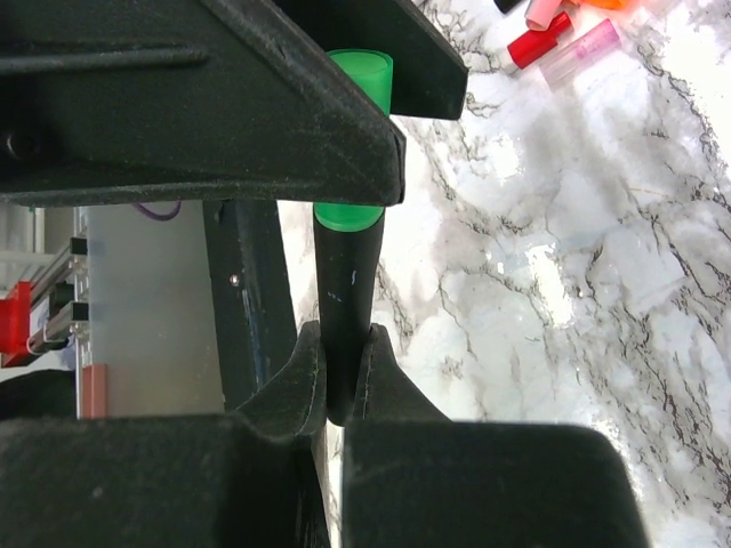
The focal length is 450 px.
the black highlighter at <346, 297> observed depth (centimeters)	11.2
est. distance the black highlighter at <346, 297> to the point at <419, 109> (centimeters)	4.8
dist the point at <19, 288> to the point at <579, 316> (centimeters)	109.2
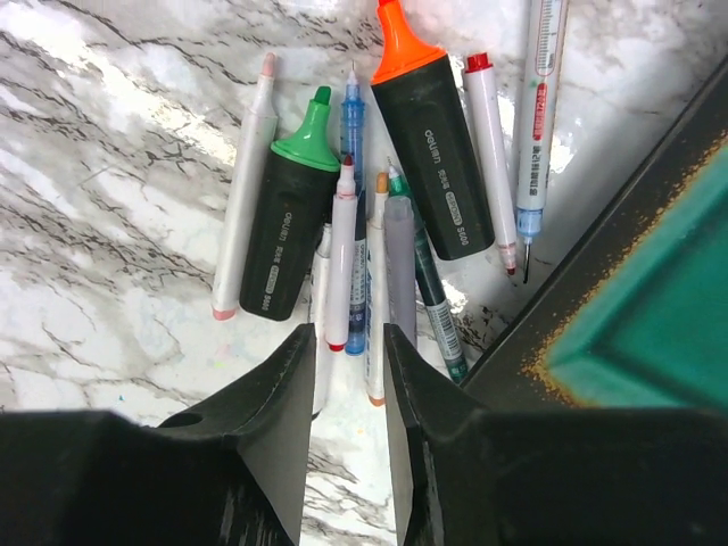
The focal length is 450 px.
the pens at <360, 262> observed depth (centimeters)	18.6
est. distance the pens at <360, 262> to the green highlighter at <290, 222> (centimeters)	3.3
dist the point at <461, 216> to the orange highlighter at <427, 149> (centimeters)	2.9
